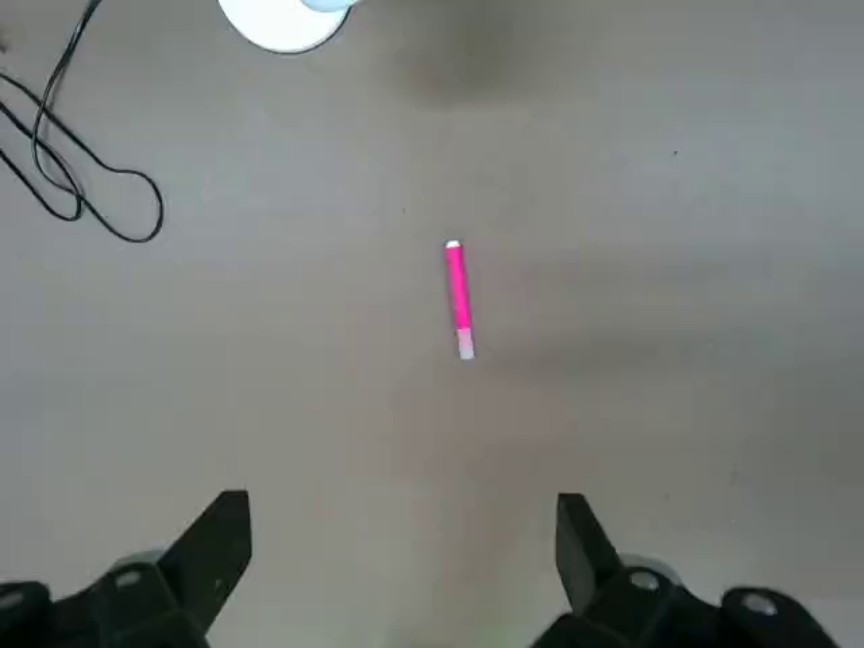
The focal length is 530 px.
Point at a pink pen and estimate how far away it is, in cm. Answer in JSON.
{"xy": [459, 299], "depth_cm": 58.3}
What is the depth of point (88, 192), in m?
0.565
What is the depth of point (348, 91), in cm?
54.6
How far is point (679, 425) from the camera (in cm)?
62.4
